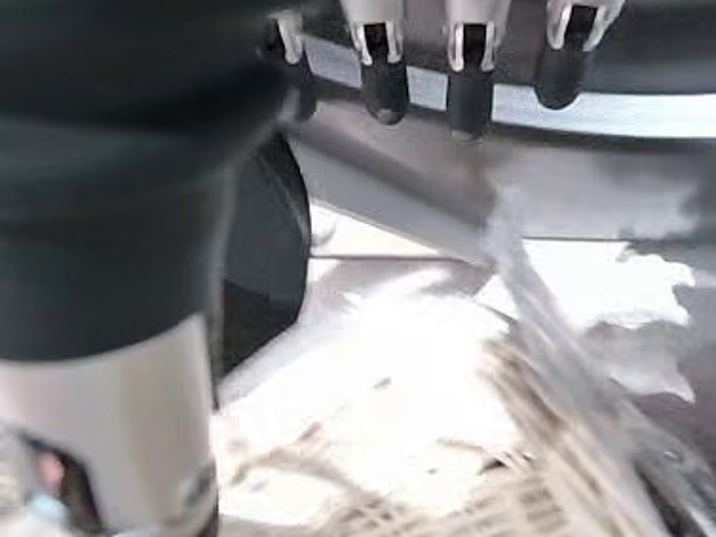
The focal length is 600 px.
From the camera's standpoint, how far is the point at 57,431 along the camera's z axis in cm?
6.8

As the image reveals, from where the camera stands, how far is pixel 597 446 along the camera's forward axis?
0.145 metres

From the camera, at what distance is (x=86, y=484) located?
7.2 cm

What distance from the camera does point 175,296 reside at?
0.216ft

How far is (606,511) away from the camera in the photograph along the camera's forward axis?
140 mm

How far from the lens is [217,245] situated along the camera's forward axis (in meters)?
0.068

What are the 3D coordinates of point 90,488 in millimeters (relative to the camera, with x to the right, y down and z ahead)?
(-31, 26, 72)

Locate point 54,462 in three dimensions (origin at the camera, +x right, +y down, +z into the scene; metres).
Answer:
(-0.034, 0.022, 0.070)

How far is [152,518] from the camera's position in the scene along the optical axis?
7.7 cm

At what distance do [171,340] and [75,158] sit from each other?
0.023m

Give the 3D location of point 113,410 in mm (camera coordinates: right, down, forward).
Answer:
(-27, 16, 68)

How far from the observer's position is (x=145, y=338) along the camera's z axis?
0.216ft

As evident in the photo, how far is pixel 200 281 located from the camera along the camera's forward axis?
6.7 centimetres

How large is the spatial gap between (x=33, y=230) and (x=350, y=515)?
221 millimetres

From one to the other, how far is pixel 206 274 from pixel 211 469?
3.2cm

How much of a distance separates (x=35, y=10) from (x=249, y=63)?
0.019 metres
